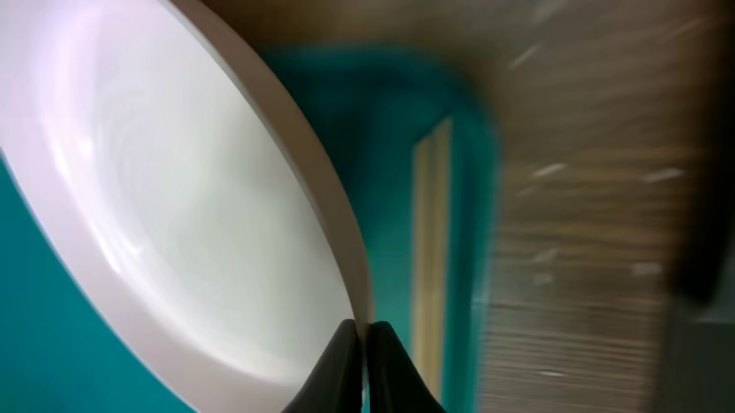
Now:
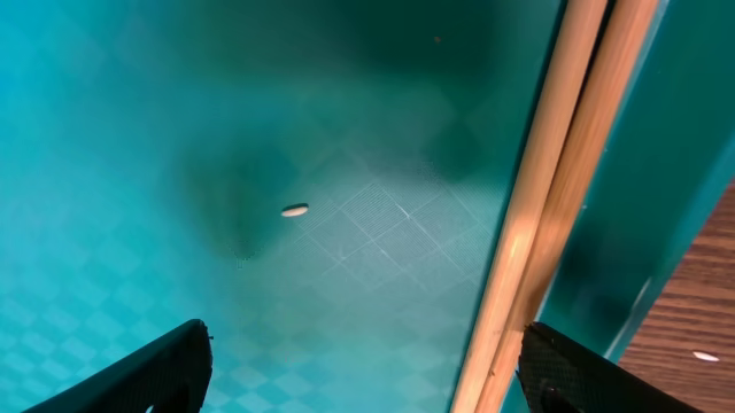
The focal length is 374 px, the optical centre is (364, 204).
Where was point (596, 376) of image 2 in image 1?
on the gripper
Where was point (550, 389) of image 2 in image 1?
on the gripper
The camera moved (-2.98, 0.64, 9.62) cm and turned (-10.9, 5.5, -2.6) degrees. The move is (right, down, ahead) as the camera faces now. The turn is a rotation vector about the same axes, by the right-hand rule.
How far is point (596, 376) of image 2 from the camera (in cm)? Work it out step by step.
In image 1: it moves with the camera, so can't triangulate
Estimated depth: about 6.5 cm
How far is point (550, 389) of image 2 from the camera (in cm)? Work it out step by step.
In image 1: it moves with the camera, so can't triangulate
Estimated depth: about 8.0 cm
